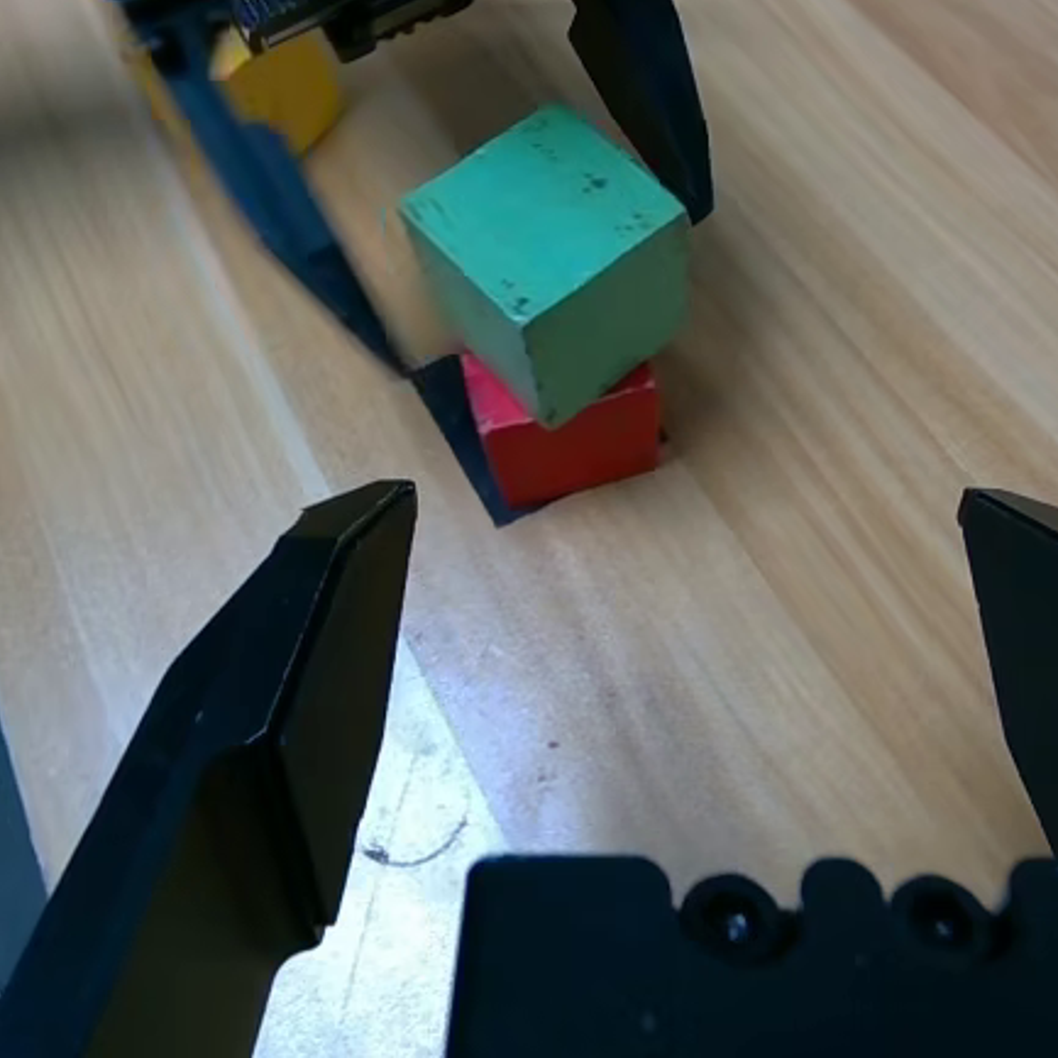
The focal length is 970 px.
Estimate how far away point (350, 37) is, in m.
0.223
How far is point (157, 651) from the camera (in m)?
0.228
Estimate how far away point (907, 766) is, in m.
0.207
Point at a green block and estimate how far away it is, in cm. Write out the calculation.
Location: (548, 238)
Edge pixels: (484, 148), (635, 364)
Size in pixels = √((635 − 484)² + (364 − 148)²) = 264 px
Real size ≈ 5.5 cm
Distance from the camera = focal length × real size ÷ size in pixels = 970 × 5.5 ÷ 264 = 20.2 cm
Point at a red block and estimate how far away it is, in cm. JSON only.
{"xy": [607, 445], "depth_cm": 22.7}
